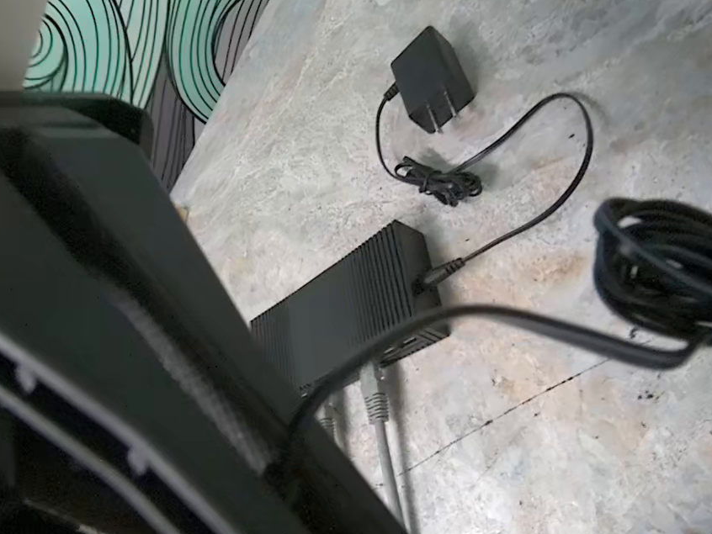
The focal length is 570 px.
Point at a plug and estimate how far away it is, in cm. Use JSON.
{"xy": [433, 82], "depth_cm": 34.2}
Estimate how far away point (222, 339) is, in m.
0.077
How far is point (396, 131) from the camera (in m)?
0.393
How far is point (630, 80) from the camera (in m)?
0.276
